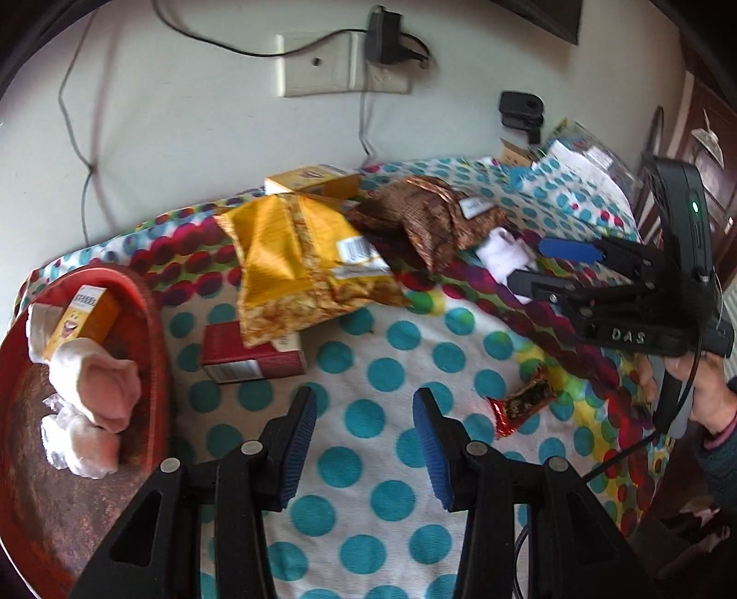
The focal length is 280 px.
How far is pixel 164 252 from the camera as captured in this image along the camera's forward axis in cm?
23.2

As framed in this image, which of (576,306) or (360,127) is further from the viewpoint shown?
(360,127)

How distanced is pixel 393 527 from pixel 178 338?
195 millimetres

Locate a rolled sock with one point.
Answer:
(96, 378)

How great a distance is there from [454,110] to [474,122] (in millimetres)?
56

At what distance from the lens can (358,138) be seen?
1.089 feet

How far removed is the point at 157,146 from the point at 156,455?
314 mm

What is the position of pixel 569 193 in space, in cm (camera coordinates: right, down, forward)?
(33.1, -20.0, 33.3)

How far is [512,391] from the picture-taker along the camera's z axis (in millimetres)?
173

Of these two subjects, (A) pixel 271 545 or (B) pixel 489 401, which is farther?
(B) pixel 489 401

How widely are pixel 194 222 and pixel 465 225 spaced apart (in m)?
0.26

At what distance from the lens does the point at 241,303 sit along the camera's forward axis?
16.8 centimetres

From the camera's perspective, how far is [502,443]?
151 millimetres

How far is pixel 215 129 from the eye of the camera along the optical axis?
0.781 feet

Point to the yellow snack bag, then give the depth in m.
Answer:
[300, 263], 0.195 m

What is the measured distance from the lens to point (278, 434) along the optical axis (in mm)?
83

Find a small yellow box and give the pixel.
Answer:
[85, 313]

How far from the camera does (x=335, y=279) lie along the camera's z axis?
7.20 inches

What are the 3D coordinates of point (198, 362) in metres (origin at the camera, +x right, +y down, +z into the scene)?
(-0.116, 0.032, 0.173)

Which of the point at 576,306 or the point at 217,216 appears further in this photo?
the point at 217,216
